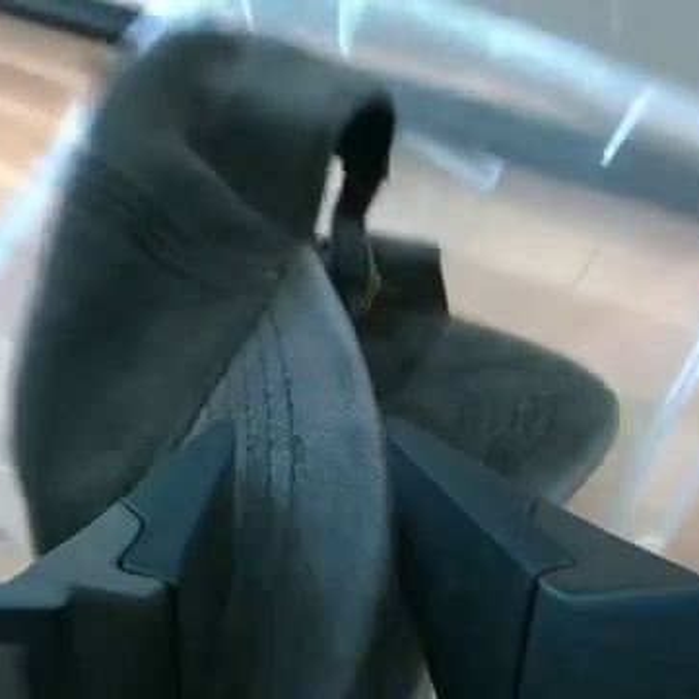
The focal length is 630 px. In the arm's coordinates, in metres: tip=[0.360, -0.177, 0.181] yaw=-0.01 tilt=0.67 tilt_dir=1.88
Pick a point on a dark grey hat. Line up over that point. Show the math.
Dark grey hat: pixel (185, 253)
Going straight down, the gripper lands at: (320, 457)
Error right in the image ≈ -0.035 m
Error up in the image ≈ 0.051 m
Image right, in the arm's axes = (cos(yaw), sin(yaw)) = (cos(-0.01), sin(-0.01)) = (1.000, -0.010)
Image up, in the arm's axes = (-sin(yaw), cos(yaw)) = (0.010, 1.000)
Move = error right × image right + error up × image up = -0.035 × (1.000, -0.010) + 0.051 × (0.010, 1.000) = (-0.034, 0.051) m
New position = tip + move = (0.360, -0.177) + (-0.034, 0.051) = (0.326, -0.126) m
Length of the move = √((-0.034)² + 0.051²) = 0.061 m
Already lined up (within 0.02 m)? 0.061 ≥ 0.02, so no
